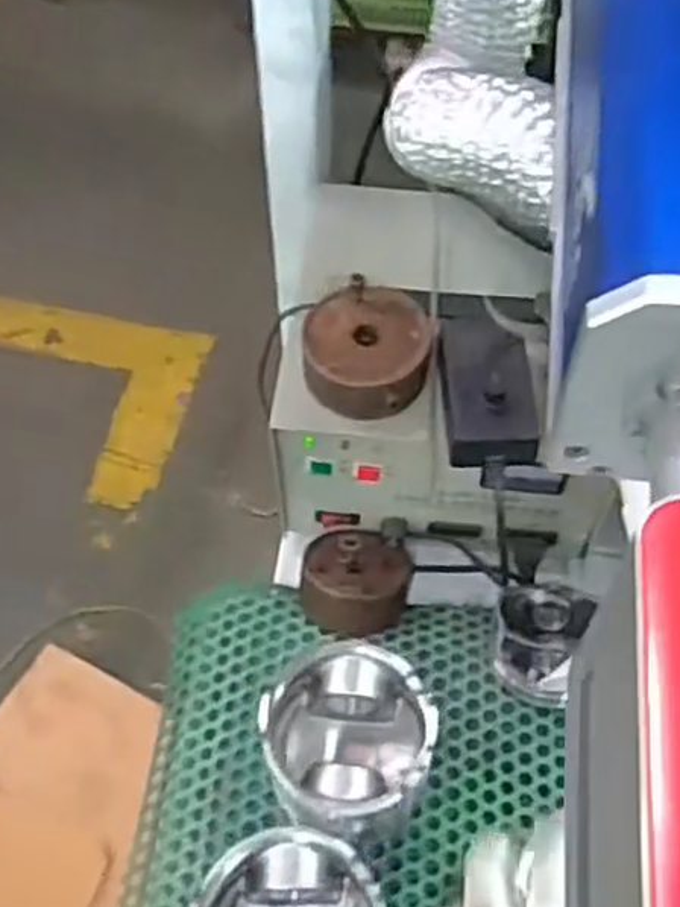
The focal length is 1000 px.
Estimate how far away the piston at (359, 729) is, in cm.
56.1
